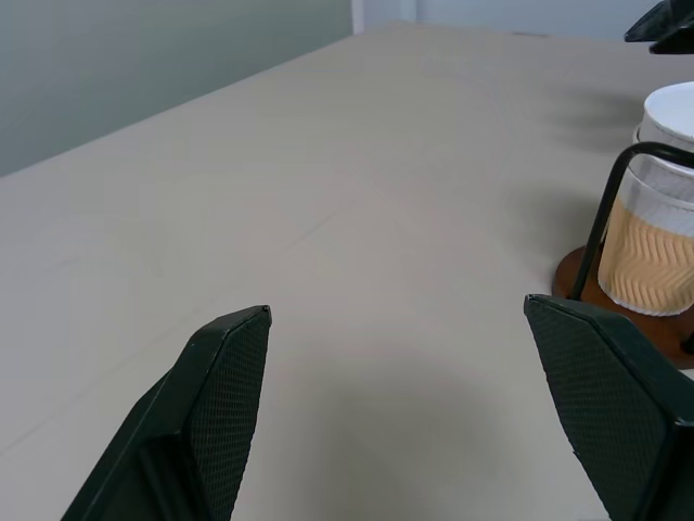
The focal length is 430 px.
The distance between the lens and the spot at (222, 329) is eight centimetres.
From the lens, the spot at (568, 319) is about eight centimetres away.
The photo places the spot at (275, 278) at a depth of thirty-one centimetres.
